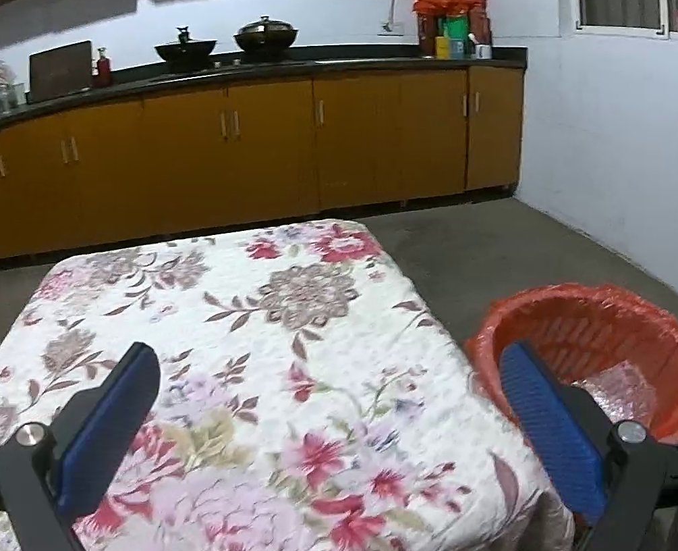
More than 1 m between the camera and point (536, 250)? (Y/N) Y
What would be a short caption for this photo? Robot gripper over a flowery table in a kitchen
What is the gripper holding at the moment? The gripper isn't holding anything.
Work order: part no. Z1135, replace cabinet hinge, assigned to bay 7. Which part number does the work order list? The work order lists part number Z1135.
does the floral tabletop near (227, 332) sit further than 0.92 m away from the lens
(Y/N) N
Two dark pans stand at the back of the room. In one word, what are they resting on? Counter
